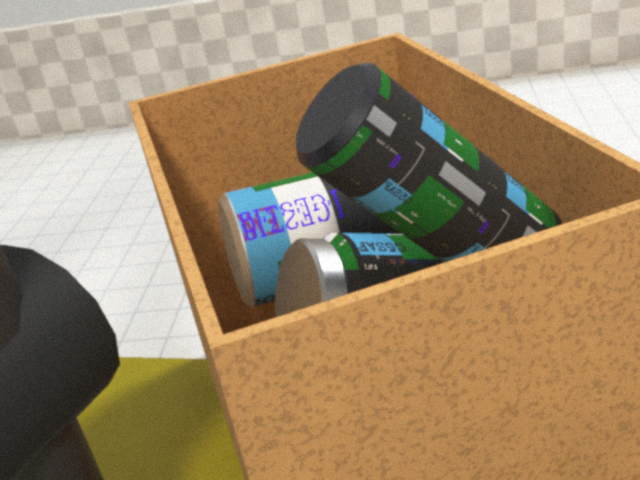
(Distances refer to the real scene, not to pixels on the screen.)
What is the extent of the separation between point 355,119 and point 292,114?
0.254 metres

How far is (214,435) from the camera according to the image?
1.798 feet

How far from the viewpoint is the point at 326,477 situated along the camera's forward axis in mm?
315

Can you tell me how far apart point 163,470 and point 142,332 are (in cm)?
17.5

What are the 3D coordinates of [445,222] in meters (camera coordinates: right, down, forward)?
(0.056, -0.008, 0.340)

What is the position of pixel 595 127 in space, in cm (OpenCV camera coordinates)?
(31.7, -12.9, 88.2)

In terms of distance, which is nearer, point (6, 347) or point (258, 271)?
point (6, 347)

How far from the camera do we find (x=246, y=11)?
40.89 inches

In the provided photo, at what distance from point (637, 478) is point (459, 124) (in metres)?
0.232

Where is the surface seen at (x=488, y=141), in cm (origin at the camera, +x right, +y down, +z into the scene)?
(10.1, -5.9, 45.8)

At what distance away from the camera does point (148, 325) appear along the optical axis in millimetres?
684

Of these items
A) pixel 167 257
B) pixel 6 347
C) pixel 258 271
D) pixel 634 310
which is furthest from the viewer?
pixel 167 257

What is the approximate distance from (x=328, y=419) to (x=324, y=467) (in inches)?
0.97

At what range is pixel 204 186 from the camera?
561 mm

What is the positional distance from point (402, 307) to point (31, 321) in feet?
0.474

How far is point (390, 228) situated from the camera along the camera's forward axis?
0.472 meters

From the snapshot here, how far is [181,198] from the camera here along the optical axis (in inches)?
22.04

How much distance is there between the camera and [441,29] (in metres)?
1.030

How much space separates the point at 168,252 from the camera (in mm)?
793

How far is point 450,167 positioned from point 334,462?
0.133m

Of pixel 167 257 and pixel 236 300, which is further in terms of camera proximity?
pixel 167 257

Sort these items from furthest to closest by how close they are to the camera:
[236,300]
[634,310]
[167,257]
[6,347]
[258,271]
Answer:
[167,257], [236,300], [258,271], [634,310], [6,347]
